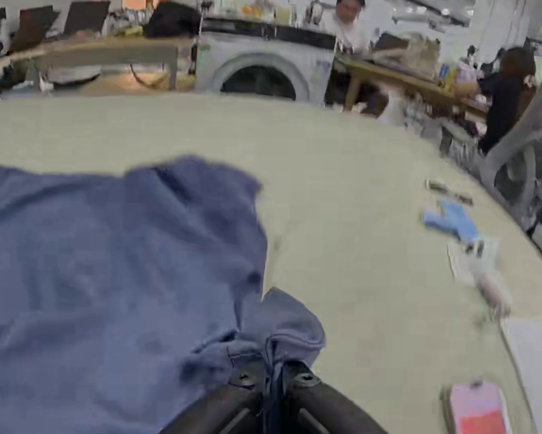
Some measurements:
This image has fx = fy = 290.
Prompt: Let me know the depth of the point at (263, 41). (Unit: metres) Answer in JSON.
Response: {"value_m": 1.073}

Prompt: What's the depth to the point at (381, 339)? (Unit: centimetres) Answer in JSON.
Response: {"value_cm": 26.4}

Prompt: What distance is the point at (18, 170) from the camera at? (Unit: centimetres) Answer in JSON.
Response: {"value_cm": 36.7}

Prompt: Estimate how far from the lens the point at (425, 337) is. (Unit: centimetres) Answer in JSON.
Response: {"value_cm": 27.0}

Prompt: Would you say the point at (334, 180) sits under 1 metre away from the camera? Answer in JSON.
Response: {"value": true}

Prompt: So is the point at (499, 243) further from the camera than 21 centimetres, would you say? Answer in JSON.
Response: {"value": true}

